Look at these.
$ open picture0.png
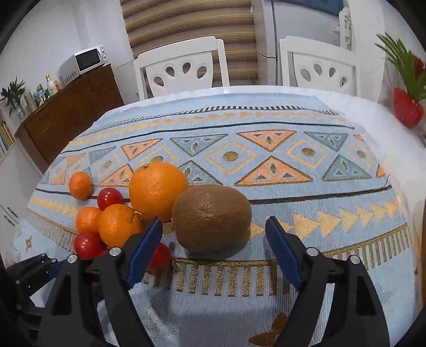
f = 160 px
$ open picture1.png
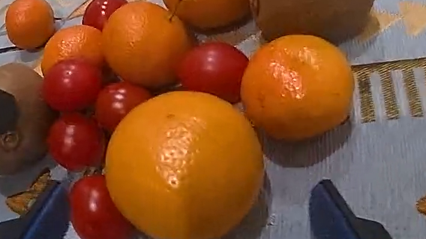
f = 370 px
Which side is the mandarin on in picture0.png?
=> left
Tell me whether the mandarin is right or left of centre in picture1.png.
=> right
